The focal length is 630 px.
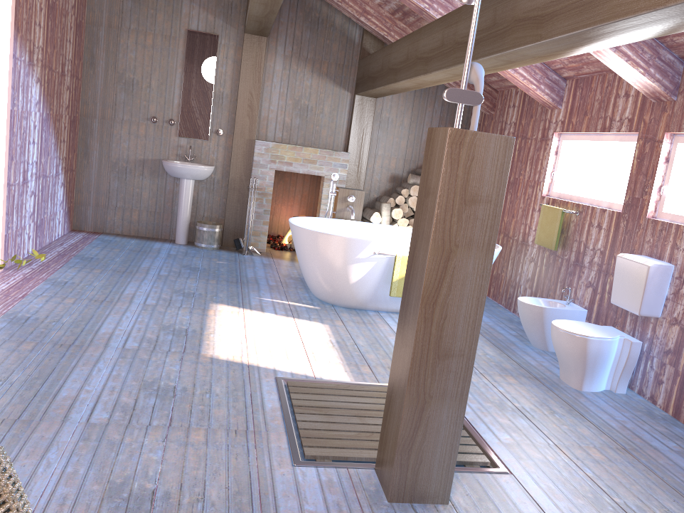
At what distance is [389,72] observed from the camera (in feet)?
19.6

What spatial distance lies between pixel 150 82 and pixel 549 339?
5.12 meters

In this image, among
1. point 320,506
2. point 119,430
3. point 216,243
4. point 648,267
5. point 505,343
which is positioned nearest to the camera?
point 320,506

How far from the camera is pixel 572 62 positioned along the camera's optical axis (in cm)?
522

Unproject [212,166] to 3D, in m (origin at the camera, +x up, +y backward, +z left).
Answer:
(1.03, -7.17, 1.47)

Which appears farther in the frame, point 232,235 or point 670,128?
point 232,235

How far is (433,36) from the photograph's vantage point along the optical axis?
4.74 metres

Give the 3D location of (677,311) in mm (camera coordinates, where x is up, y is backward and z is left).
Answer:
(-344, -3968, -2112)

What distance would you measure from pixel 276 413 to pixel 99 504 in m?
1.09

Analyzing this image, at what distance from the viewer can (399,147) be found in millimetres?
7798

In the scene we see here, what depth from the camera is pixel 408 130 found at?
7.78m

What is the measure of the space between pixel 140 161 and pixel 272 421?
5036mm

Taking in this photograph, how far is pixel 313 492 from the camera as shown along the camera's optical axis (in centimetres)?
251

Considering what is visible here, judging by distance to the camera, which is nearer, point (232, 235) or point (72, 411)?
point (72, 411)

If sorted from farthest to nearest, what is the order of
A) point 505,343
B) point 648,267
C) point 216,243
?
point 216,243 → point 505,343 → point 648,267

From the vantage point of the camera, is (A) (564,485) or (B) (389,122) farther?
(B) (389,122)

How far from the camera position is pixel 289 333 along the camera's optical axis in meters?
4.52

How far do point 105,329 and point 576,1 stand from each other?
129 inches

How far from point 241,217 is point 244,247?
36cm

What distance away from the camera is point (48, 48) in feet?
18.8

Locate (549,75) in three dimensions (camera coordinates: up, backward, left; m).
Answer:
(1.60, -5.60, -1.84)

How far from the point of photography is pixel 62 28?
608 cm

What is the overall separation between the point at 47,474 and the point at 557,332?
10.2 ft
